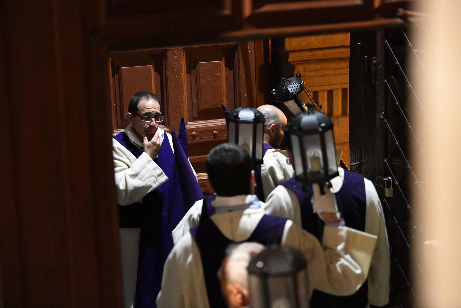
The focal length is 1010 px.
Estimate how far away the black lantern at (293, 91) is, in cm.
634.8
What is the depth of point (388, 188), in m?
5.840
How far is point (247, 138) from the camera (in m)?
4.480
